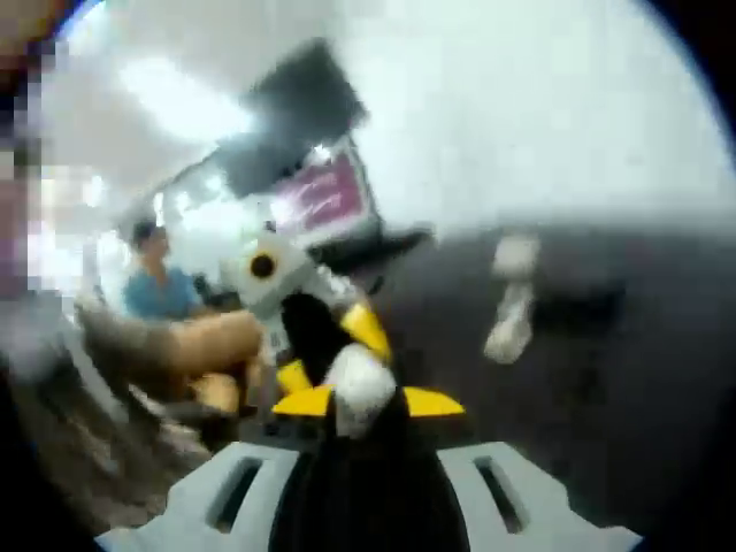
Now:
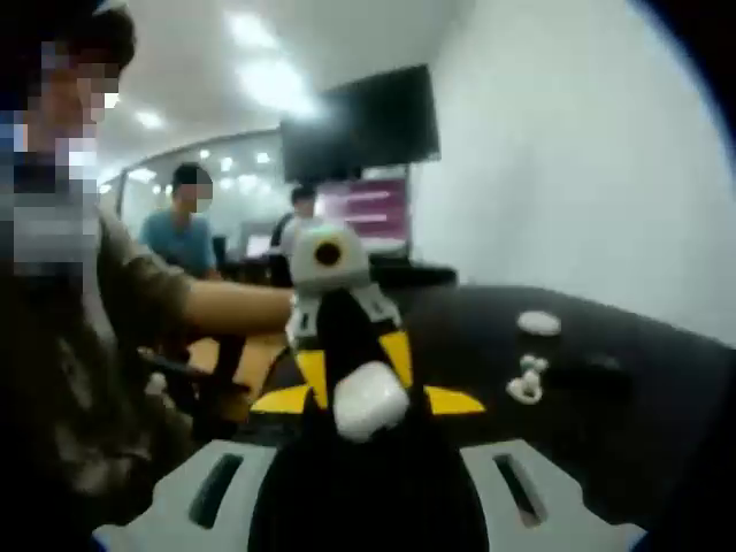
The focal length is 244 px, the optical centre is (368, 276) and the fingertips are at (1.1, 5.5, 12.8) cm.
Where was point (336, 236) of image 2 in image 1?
[260, 249]
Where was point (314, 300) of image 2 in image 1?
[275, 314]
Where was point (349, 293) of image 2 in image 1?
[307, 293]
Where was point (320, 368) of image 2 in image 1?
[301, 378]
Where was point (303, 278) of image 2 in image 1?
[254, 299]
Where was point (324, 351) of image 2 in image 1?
[301, 359]
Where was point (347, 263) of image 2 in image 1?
[286, 268]
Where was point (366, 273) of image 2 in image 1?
[311, 268]
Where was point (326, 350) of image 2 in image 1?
[302, 358]
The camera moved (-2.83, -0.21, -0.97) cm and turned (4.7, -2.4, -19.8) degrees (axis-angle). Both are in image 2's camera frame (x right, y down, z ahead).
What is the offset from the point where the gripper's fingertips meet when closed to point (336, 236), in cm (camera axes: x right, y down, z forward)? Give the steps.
Match in image 1: (260, 249)
Lens distortion: too large to triangulate
Estimated depth ≈ 21.3 cm
Right of the camera = (x - centre x) * depth / focal length = (336 - 368) * 21.3 / 244 = -2.8 cm
Down from the camera = (y - centre y) * depth / focal length = (236 - 276) * 21.3 / 244 = -3.5 cm
Offset = (right, down, depth) - fingertips = (-2.8, -3.5, 21.3) - (1.1, 5.5, 12.8) = (-3.9, -9.0, 8.5) cm
Between the fingers? no
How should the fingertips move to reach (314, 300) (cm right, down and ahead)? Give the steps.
Match in image 1: (275, 314)
Lens distortion: too large to triangulate
Estimated depth ≈ 22.5 cm
Right of the camera = (x - centre x) * depth / focal length = (314 - 368) * 22.5 / 244 = -5.0 cm
Down from the camera = (y - centre y) * depth / focal length = (300 - 276) * 22.5 / 244 = 2.2 cm
Offset = (right, down, depth) - fingertips = (-5.0, 2.2, 22.5) - (1.1, 5.5, 12.8) = (-6.1, -3.3, 9.7) cm
Between the fingers? no
